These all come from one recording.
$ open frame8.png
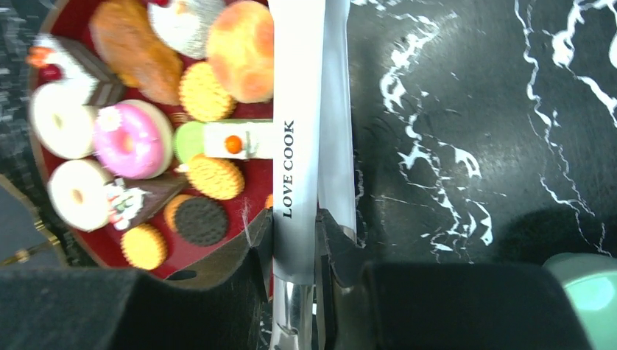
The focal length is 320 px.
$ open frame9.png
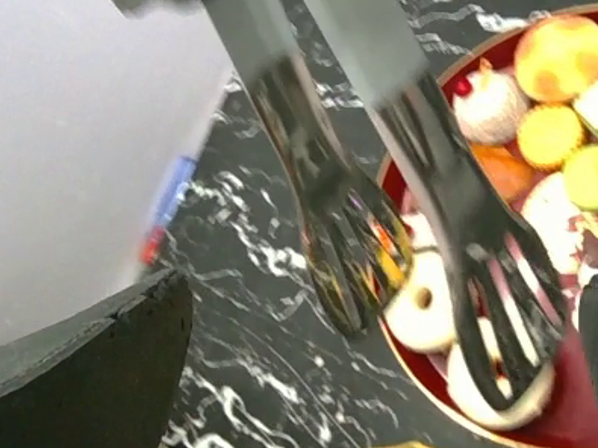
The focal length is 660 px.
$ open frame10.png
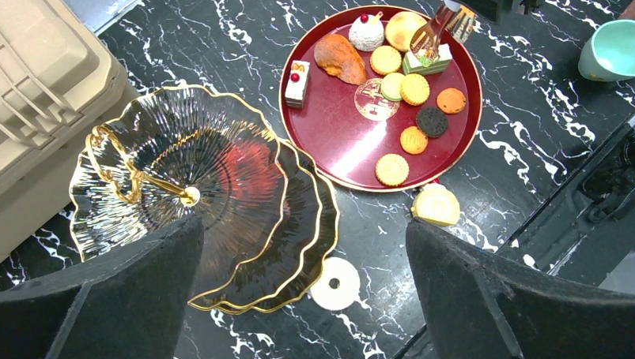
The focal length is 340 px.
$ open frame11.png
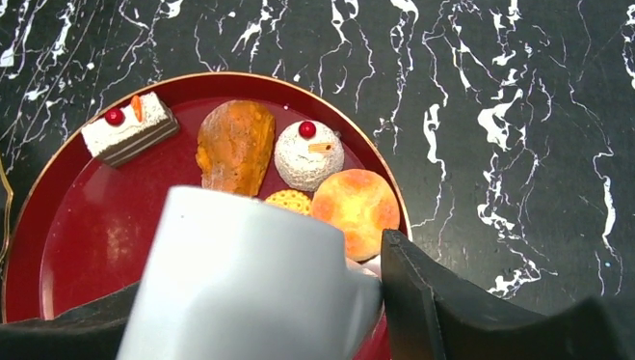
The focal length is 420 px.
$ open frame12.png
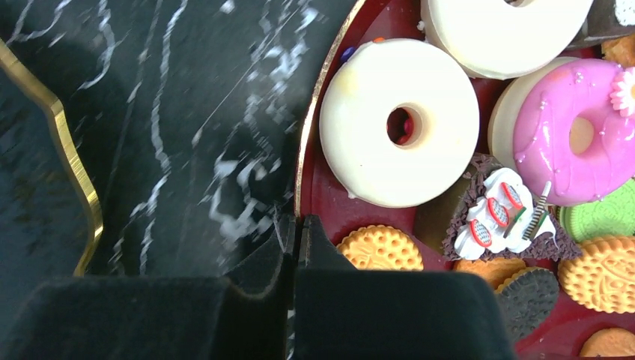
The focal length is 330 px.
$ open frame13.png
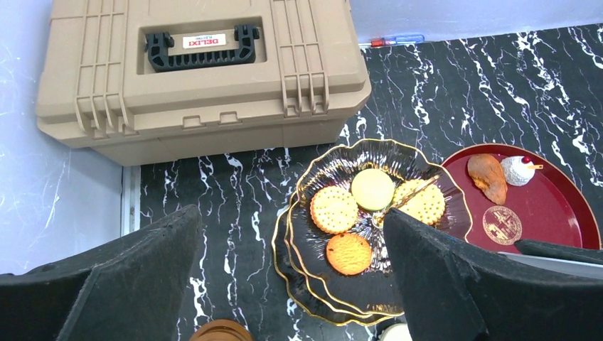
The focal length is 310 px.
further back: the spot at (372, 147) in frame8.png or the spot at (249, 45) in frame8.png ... The spot at (372, 147) in frame8.png
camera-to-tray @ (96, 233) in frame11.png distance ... 34.1 cm
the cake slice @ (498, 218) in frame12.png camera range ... 13.3 cm
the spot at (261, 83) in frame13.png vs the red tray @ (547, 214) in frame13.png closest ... The spot at (261, 83) in frame13.png
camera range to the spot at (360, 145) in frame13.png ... 32.6 cm
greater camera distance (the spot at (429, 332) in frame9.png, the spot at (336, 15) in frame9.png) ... The spot at (429, 332) in frame9.png
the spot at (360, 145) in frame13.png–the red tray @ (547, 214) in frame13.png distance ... 46.7 cm
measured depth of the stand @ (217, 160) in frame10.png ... 27.0 cm
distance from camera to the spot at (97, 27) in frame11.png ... 39.8 cm
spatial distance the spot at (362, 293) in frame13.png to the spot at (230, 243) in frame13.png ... 31.7 cm
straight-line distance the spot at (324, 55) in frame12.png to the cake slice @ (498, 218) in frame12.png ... 10.6 cm
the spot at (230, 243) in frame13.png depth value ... 53.5 cm
